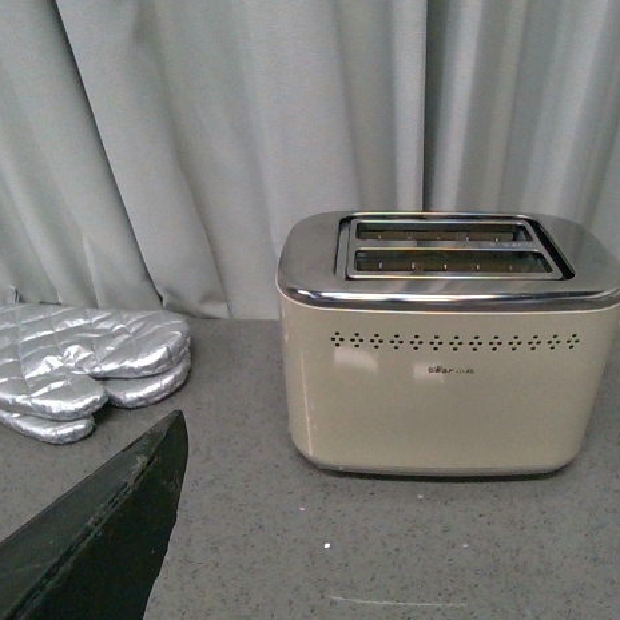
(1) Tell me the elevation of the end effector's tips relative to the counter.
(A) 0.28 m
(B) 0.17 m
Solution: A
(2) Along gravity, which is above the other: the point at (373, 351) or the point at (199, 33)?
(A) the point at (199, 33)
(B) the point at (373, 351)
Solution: A
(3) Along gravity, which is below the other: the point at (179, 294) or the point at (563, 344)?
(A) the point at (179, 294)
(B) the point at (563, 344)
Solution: A
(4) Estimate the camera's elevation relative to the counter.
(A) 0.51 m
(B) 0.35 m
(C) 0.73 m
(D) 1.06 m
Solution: B
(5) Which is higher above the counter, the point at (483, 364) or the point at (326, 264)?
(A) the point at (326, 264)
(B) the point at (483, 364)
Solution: A
